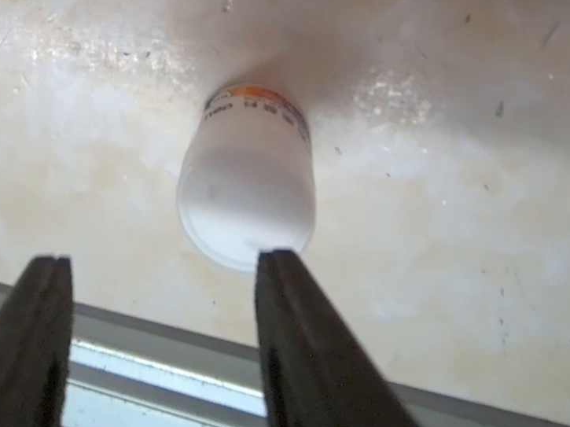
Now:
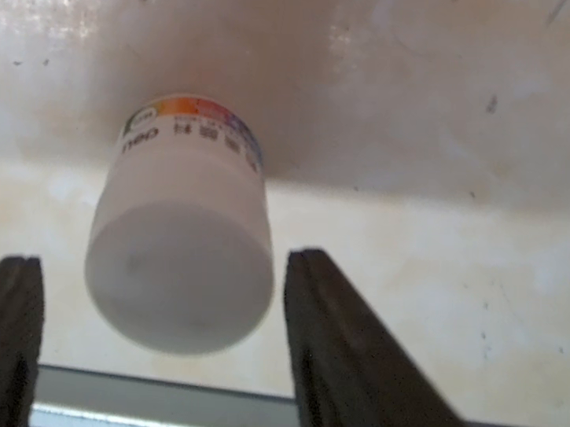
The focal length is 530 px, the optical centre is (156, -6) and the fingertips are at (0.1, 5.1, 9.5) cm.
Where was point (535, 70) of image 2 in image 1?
[534, 83]
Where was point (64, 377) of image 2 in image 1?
[136, 330]
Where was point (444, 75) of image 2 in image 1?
[459, 82]
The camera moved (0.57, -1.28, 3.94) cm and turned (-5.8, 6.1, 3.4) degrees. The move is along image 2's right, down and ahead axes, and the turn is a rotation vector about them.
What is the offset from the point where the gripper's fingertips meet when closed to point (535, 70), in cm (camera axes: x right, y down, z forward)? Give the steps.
Match in image 1: (534, 83)
Lens distortion: small
Without the rotation = (534, 83) rotated by (5.8, -6.1, -3.4) degrees = (454, 5)
Shift in x = 454 - 535 = -81 px
Pixels from centre = 454 - 156 = 298 px
Depth = (focal length * move right - pixels from centre * move ahead) / shift = (530 * 0.57 - 298 * 3.94) / (-81) = (302.1 - 1174.12) / (-81) = -872.02 / (-81) = 10.8 cm
Right of the camera = (x - centre x) * depth / focal length = (535 - 156) * 10.8 / 530 = 7.7 cm
Down from the camera = (y - centre y) * depth / focal length = (70 - (-6)) * 10.8 / 530 = 1.5 cm
From the fingertips = (right, down, depth) - fingertips = (7.7, 1.5, 10.8) - (0.1, 5.1, 9.5) = (7.6, -3.6, 1.3) cm
If I closed now, would that point be between the fingertips? no
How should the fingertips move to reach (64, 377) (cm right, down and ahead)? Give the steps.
Match in image 1: (136, 330)
Lens distortion: small
Without the rotation = (136, 330) rotated by (5.8, -6.1, -3.4) degrees = (99, 263)
Shift in y = 263 - 377 = -114 px
Pixels from centre = 263 - (-6) = 269 px
Depth = (focal length * move down - pixels from centre * move ahead) / shift = (530 * (-1.28) - 269 * 3.94) / (-114) = (-678.4 - 1059.86) / (-114) = -1738.26 / (-114) = 15.2 cm
Right of the camera ≈ -2.7 cm
Down from the camera ≈ 10.3 cm
From the fingertips = (right, down, depth) - fingertips = (-2.7, 10.3, 15.2) - (0.1, 5.1, 9.5) = (-2.8, 5.2, 5.7) cm
If I closed now, would that point be between the fingertips? no
